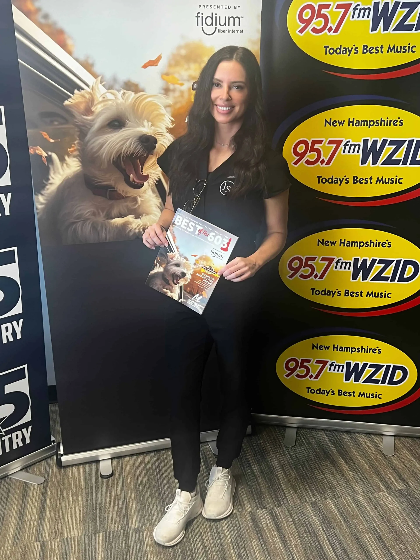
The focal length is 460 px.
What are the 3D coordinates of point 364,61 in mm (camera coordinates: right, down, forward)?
(513, -727, 1542)

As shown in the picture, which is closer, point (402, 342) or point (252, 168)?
point (252, 168)

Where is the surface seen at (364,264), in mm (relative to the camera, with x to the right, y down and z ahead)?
(602, -60, 1802)

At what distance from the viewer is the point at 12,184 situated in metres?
1.56

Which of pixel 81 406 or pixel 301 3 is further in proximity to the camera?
pixel 81 406

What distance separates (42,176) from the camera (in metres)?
1.52

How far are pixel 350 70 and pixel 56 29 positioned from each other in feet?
3.10

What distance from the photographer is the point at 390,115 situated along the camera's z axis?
1594mm

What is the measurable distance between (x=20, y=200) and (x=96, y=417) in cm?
92

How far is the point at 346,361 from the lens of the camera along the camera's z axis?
1985 mm

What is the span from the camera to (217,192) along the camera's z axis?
4.98 feet

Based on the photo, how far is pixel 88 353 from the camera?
70.9 inches

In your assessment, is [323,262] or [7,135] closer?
[7,135]

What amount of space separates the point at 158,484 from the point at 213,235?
41.4 inches

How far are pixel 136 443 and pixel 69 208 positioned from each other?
105cm

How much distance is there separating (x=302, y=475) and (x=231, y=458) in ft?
1.19

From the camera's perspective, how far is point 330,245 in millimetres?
1787

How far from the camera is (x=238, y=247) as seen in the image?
5.12 ft

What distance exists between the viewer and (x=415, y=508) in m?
1.77

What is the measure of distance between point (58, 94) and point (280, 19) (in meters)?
0.75

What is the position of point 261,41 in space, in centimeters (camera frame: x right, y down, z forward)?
(17, -78, 152)
